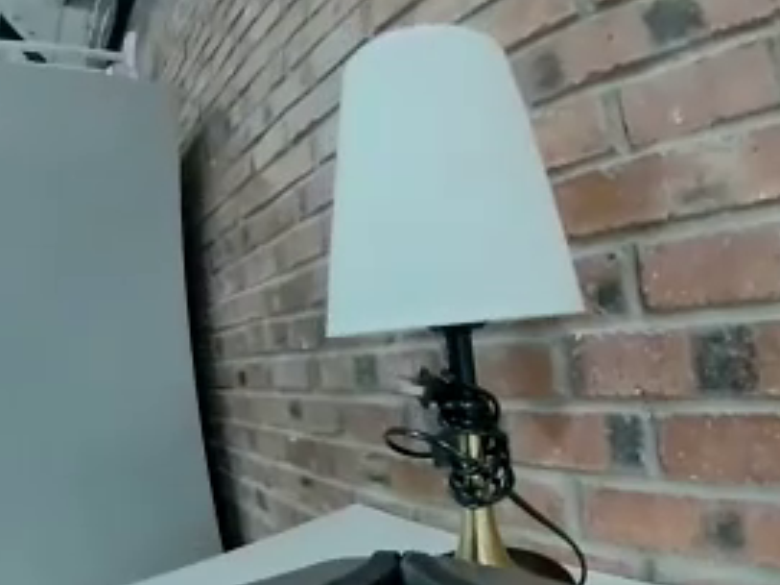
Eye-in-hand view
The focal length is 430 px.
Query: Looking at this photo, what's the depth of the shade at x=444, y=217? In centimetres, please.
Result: 20.8cm
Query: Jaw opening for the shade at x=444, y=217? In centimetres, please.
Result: 11.5cm
